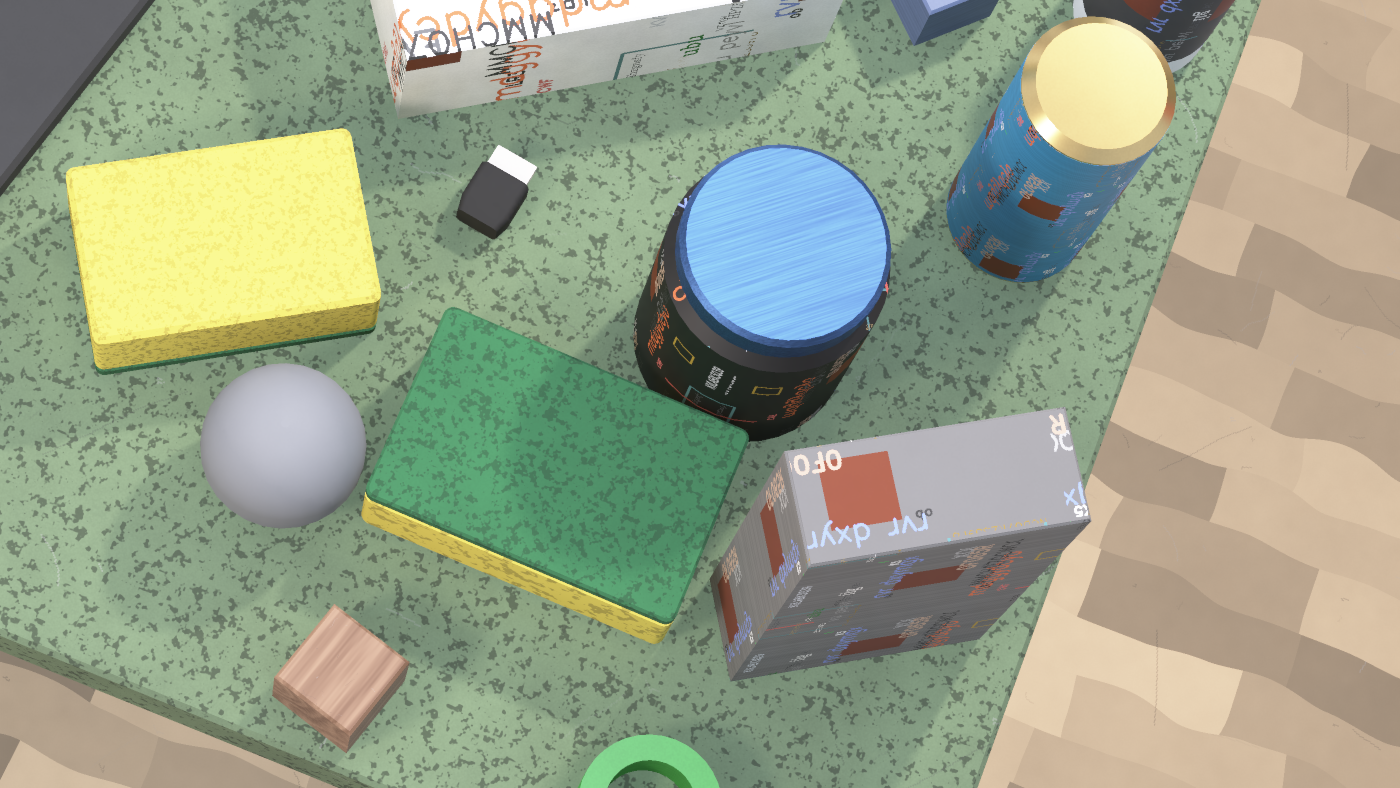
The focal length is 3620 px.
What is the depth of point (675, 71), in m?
1.33
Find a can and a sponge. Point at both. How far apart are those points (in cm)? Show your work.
Can: pixel (1060, 148), depth ~ 120.1 cm
Sponge: pixel (223, 251), depth ~ 124.7 cm
Offset in the image plane ~ 28.6 cm
Depth offset = 124.7 - 120.1 = 4.6 cm
Total distance = sqrt(offset in the image plane**2 + depth offset**2) = sqrt(28.6**2 + 4.6**2) = 29.0 cm
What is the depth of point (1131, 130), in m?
1.20
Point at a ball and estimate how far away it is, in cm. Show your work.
Location: (283, 445)
Opposite edges: (225, 388), (341, 504)
Size in the image = sqrt((341 - 225)**2 + (504 - 388)**2) = 164 px
Actual size ~ 5.6 cm
Depth = focal length * actual size / size in the image = 3620 * 5.6 / 164 = 123.6 cm
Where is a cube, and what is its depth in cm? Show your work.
Location: (340, 678)
Opposite edges: (306, 721), (373, 635)
Size in the image = sqrt((373 - 306)**2 + (721 - 635)**2) = 109 px
Actual size ~ 3.7 cm
Depth = focal length * actual size / size in the image = 3620 * 3.7 / 109 = 122.9 cm
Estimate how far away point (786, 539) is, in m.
1.14
